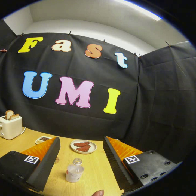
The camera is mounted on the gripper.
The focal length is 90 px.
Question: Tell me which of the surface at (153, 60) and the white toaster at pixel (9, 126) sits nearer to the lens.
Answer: the white toaster at pixel (9, 126)

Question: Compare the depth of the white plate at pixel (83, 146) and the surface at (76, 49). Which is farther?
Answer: the surface at (76, 49)

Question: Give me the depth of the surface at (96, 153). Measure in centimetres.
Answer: 47.5 centimetres

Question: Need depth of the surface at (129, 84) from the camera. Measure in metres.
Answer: 1.024 metres

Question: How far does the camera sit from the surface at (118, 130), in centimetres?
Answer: 94.7 centimetres

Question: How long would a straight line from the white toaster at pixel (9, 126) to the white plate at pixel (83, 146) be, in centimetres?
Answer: 53.1 centimetres

